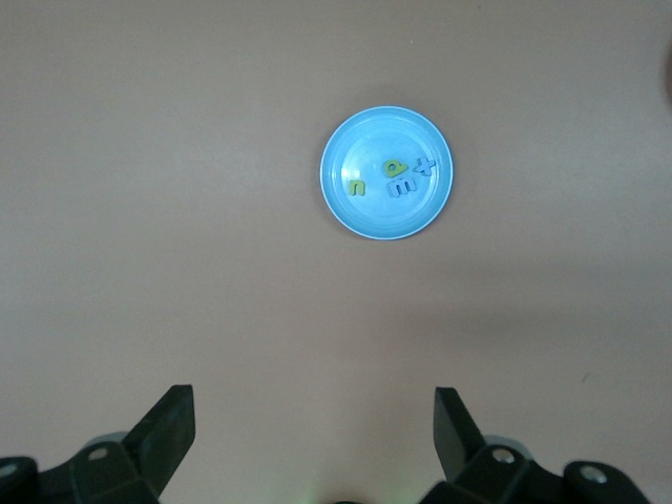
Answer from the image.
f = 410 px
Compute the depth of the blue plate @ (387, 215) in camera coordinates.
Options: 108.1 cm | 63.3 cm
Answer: 63.3 cm
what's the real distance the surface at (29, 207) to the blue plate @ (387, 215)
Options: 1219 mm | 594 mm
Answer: 594 mm
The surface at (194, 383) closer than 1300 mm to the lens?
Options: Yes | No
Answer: Yes
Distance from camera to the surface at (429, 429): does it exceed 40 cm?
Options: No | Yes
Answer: Yes
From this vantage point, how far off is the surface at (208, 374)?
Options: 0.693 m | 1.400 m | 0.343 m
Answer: 0.693 m
